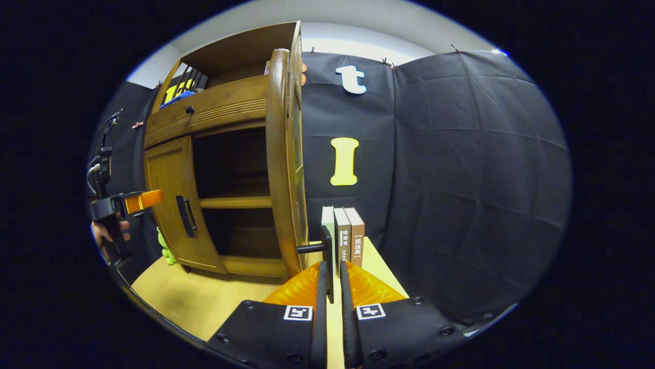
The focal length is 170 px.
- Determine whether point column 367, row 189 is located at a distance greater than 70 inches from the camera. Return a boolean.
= False
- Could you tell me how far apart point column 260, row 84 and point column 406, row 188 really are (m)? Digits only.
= 0.991
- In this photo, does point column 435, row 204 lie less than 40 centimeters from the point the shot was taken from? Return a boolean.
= False
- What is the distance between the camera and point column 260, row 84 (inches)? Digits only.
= 12.4
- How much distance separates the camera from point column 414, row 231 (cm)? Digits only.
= 91.0
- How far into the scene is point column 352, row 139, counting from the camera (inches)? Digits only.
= 37.8
